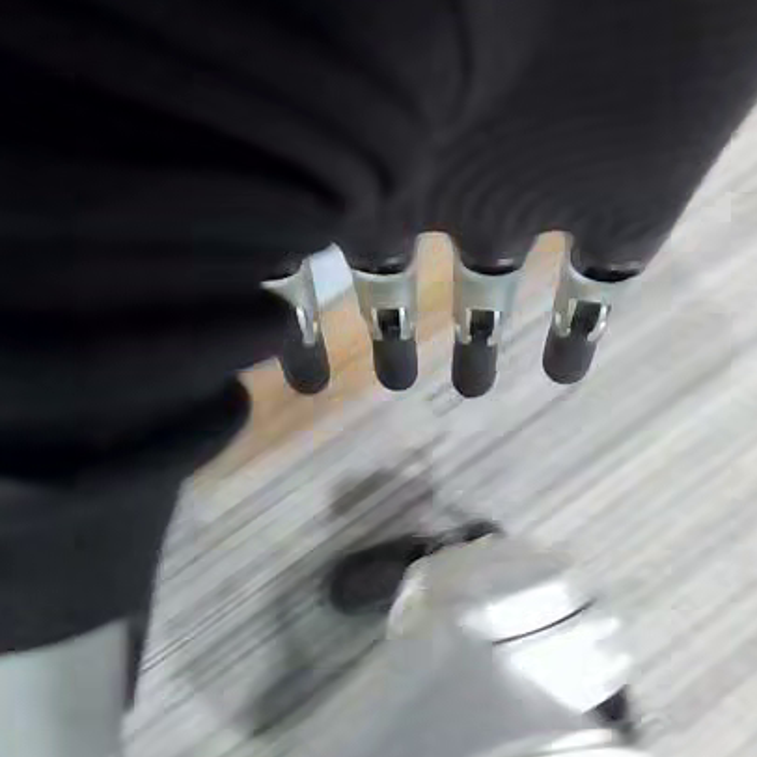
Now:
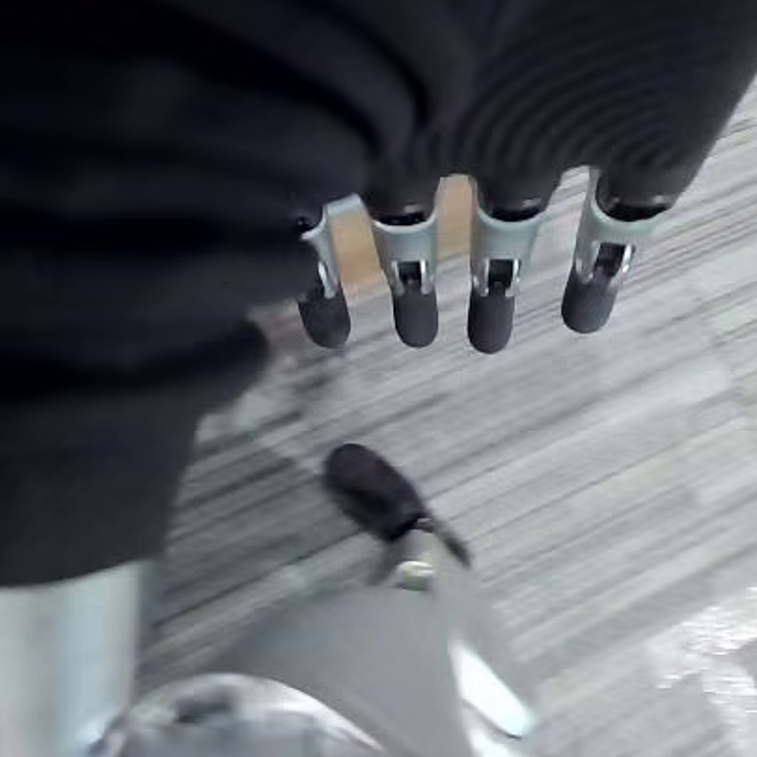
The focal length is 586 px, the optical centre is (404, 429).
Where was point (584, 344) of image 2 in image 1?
[707, 305]
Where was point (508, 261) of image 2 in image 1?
moved
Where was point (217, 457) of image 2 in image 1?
[372, 487]
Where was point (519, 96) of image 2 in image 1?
on the gripper
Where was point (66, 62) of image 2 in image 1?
on the gripper
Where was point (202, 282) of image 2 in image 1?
on the gripper
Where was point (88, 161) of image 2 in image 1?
on the gripper
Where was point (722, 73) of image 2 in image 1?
on the gripper
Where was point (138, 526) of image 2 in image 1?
on the gripper
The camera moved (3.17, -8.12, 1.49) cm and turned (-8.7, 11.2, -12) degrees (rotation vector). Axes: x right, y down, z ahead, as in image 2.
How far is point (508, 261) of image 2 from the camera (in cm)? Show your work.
Match in image 1: it moved, so can't triangulate
Depth by eye ≈ 17.9 cm
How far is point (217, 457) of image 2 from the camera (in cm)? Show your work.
Match in image 1: (372, 487)
Lens distortion: small
Without the rotation = (372, 487) rotated by (8.7, -11.2, 12) degrees = (253, 378)
Shift in y = 378 − 457 = -79 px
Pixels from centre = 378 − 429 = -51 px
Depth = (focal length × move down − pixels from centre × move ahead) / shift = (586 × (-8.12) − (-51) × 1.49) / (-79) = (-4758.32 − (-75.99)) / (-79) = -4682.33 / (-79) = 59.3 cm
